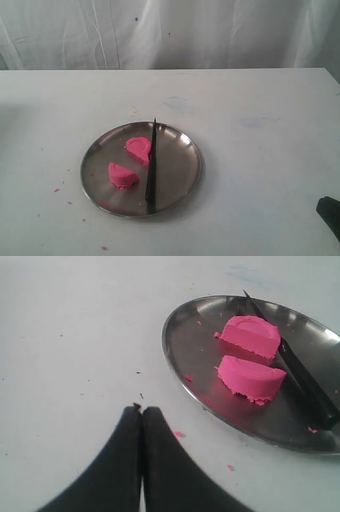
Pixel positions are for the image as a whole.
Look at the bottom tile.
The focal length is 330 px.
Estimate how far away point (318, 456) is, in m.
0.309
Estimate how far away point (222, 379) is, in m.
0.364
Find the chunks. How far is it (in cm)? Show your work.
Pixel: (250, 335)
Edge pixels: (227, 323), (279, 345)
Span in the image = √((279 - 227)² + (345 - 323)²) = 56 px
Real span ≈ 6.6 cm
Depth = focal length × real span / span in the image = 330 × 6.6 / 56 = 38.9 cm
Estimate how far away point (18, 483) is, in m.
0.245
